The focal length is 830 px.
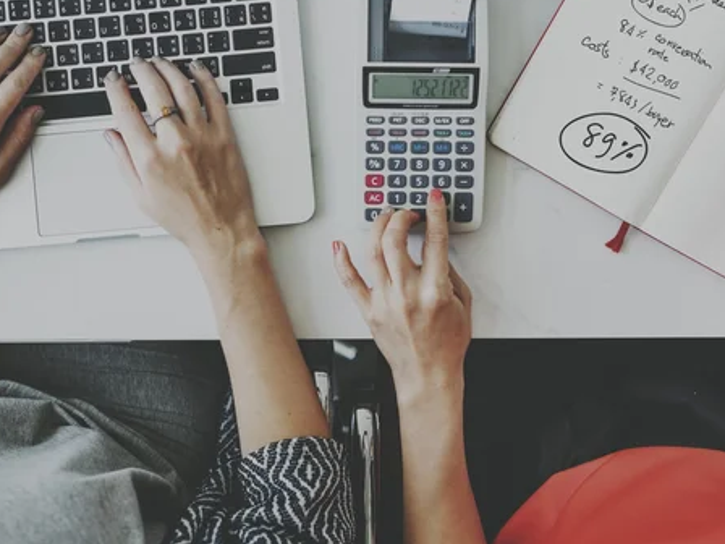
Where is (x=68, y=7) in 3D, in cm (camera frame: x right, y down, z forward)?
(-26, -24, 74)

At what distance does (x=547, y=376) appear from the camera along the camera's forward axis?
1052 millimetres

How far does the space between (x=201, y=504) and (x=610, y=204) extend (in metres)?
0.46

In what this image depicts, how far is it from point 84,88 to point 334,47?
8.9 inches

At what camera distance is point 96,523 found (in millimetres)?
663

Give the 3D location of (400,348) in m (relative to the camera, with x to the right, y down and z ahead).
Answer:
(0.03, 0.07, 0.72)

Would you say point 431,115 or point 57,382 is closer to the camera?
point 431,115

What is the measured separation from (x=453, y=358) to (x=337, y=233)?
6.0 inches

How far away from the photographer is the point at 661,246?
74 cm

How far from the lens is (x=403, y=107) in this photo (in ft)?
2.36

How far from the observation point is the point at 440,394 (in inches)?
28.8

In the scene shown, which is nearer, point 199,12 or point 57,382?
point 199,12

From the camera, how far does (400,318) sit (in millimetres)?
702

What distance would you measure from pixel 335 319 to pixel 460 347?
0.12m

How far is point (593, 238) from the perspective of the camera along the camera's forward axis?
739 mm

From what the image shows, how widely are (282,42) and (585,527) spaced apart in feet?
1.65

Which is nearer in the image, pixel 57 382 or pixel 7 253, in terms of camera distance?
pixel 7 253

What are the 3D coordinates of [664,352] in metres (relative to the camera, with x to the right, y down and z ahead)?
(0.37, 0.10, 1.02)

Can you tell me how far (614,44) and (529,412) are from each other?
452 millimetres

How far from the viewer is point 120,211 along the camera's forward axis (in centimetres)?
74

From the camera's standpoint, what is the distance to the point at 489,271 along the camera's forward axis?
74 cm
